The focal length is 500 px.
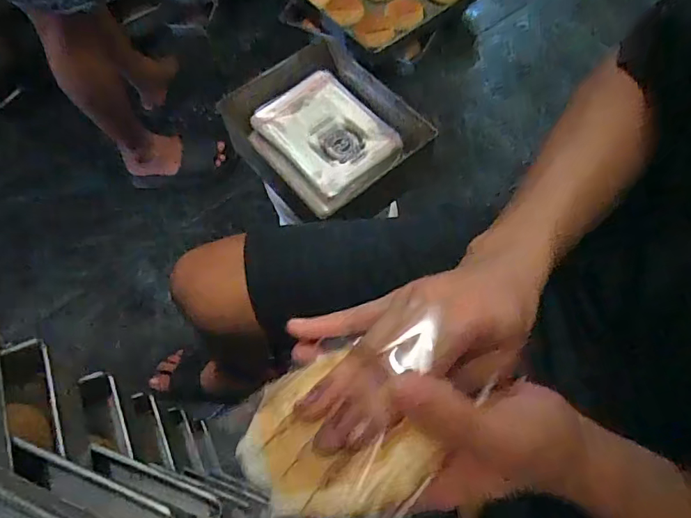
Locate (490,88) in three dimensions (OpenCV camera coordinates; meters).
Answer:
(0.382, -0.450, 1.307)

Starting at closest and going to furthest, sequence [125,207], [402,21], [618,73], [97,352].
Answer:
[618,73]
[97,352]
[125,207]
[402,21]

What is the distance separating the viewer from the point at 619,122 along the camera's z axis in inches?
14.21

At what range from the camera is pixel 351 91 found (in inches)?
30.94

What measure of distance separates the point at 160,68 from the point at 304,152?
2.124 feet

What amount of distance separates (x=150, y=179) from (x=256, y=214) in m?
0.272

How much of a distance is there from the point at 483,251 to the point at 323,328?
12.5 centimetres

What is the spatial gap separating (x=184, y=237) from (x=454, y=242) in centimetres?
72.7

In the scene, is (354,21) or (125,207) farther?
(354,21)

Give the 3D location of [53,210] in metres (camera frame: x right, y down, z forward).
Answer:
(-0.674, -0.112, 1.146)

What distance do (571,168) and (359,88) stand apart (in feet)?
1.619

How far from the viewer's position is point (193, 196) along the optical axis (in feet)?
3.842

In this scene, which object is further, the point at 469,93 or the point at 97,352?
the point at 469,93

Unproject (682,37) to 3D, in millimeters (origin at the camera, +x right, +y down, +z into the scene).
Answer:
(259, -170, 382)

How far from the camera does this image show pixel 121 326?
107.5 cm

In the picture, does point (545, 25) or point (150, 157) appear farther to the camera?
point (545, 25)

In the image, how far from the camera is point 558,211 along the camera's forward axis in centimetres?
33.9

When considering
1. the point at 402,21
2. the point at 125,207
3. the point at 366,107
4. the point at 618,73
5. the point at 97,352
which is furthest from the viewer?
the point at 402,21

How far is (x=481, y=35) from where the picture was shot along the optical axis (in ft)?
4.356

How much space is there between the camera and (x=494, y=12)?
135.7cm

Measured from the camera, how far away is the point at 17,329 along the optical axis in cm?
103.3

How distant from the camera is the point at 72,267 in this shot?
1.109 m

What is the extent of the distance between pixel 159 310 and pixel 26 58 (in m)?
0.891
